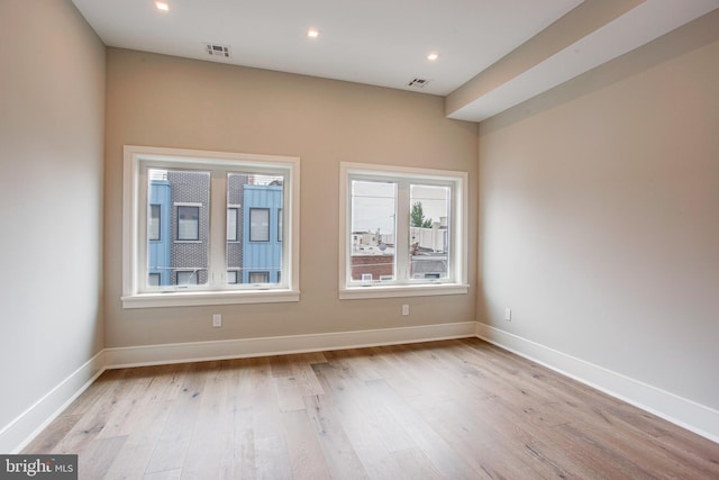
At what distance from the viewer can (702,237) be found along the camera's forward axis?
230 cm

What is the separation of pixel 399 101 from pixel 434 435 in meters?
3.44

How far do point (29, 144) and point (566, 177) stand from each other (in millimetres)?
4119

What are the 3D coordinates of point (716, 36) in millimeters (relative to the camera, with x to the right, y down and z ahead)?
(2285, -1302, 2215)

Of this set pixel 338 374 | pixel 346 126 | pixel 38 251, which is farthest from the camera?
pixel 346 126

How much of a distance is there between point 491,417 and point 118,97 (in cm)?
413

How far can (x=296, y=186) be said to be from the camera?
368 cm

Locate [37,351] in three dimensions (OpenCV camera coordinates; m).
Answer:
(-2.06, 0.71, 2.21)

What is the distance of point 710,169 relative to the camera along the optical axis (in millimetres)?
2258

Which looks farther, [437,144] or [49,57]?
[437,144]

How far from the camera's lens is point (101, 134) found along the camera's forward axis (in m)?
3.10

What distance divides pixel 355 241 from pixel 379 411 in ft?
6.50

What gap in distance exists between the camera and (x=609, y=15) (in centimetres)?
232

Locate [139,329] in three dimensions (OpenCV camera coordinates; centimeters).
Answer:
(-207, 85, 326)

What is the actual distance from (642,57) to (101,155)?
452 centimetres

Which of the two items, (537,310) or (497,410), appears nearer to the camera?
(497,410)

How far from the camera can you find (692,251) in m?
2.35

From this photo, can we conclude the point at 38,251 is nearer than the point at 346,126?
Yes

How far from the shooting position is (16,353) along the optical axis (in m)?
2.01

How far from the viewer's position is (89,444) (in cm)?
205

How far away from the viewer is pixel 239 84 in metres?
3.52

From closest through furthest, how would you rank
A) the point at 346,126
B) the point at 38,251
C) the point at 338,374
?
the point at 38,251, the point at 338,374, the point at 346,126

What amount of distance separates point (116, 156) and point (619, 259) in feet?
14.6
